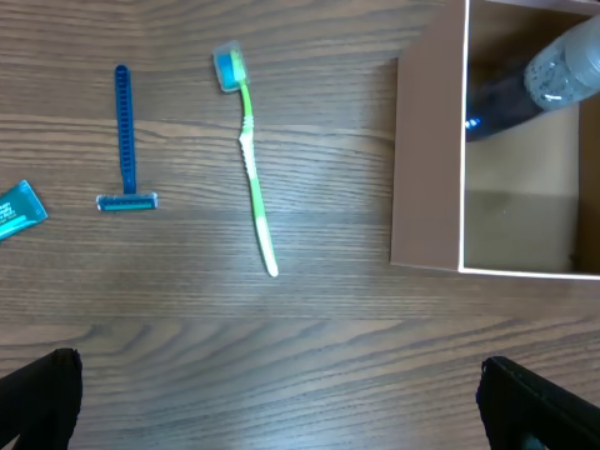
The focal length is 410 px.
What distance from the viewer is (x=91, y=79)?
0.312 metres

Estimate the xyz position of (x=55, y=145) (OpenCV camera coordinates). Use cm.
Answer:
(-18.9, -6.1, 30.4)

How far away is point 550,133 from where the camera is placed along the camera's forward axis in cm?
38.8

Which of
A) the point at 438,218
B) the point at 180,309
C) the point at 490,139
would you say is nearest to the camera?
the point at 438,218

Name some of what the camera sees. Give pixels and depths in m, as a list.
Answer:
- blue razor [124, 138]: 0.308 m
- wooden table [294, 319]: 0.332 m
- small bottle [563, 75]: 0.260 m
- green toothbrush [254, 175]: 0.327 m
- container [428, 163]: 0.301 m

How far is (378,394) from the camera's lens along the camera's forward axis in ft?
1.121

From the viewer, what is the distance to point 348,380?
13.29 inches

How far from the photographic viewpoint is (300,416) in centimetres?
32.8

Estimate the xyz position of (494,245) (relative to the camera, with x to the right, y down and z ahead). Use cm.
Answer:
(17.4, 1.9, 37.0)

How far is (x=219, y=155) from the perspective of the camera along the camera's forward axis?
1.075 feet

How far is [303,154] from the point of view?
1.119 ft

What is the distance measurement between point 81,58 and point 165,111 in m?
0.077

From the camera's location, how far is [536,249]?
37.8cm

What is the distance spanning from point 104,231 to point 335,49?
244mm

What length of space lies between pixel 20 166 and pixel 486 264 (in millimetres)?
393

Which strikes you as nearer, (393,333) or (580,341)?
(393,333)

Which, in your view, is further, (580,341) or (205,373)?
(580,341)

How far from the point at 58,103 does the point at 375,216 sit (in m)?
0.271
